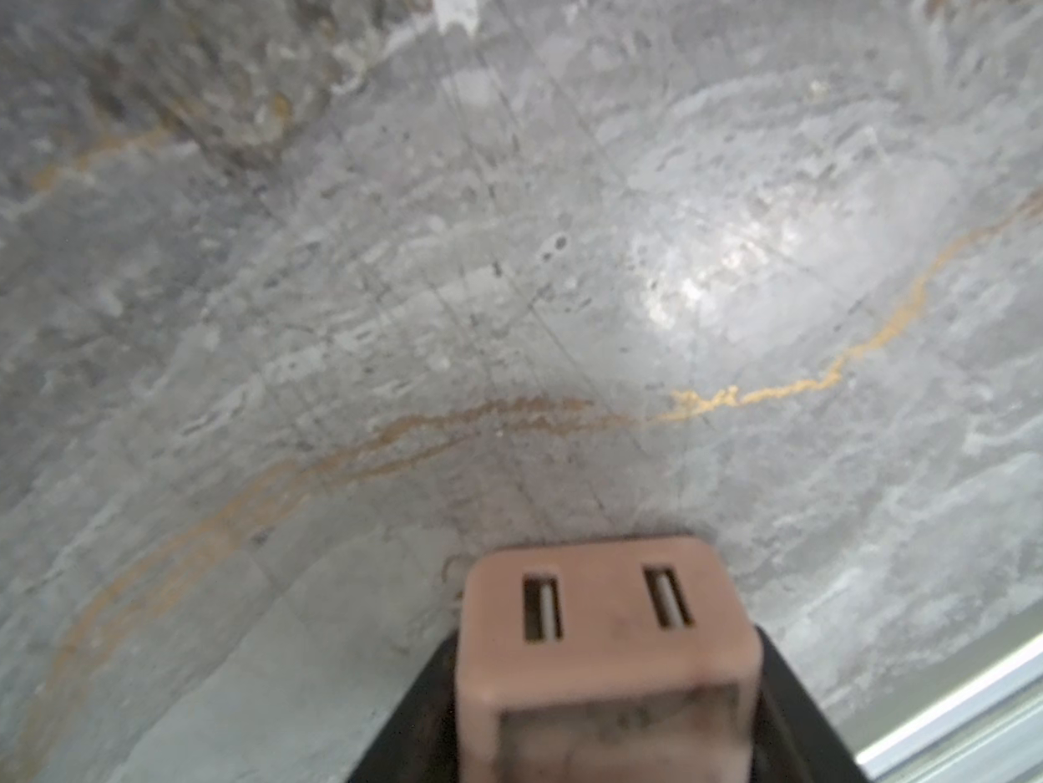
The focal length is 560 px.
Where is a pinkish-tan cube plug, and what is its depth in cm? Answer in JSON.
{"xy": [601, 698], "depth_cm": 6.8}
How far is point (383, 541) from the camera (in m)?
0.084
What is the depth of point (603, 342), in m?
0.079
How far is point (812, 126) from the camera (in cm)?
7.4
